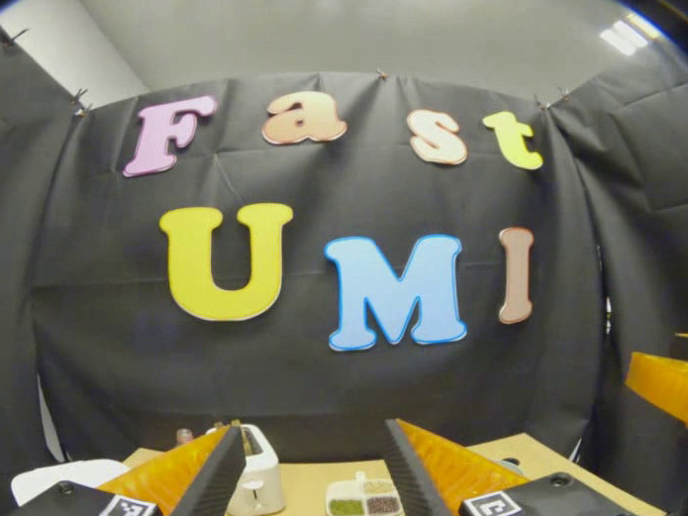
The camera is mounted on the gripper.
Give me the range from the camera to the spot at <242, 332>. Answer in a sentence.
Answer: In this image, the depth of the spot at <242, 332> is roughly 760 millimetres.
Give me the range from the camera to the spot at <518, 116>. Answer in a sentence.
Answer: In this image, the depth of the spot at <518, 116> is roughly 958 millimetres.
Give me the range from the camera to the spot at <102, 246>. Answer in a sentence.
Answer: In this image, the depth of the spot at <102, 246> is roughly 730 millimetres.
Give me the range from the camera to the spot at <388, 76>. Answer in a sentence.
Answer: In this image, the depth of the spot at <388, 76> is roughly 953 millimetres.
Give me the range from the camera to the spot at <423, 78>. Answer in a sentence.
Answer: In this image, the depth of the spot at <423, 78> is roughly 965 millimetres.
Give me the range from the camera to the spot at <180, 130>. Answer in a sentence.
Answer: In this image, the depth of the spot at <180, 130> is roughly 845 millimetres.
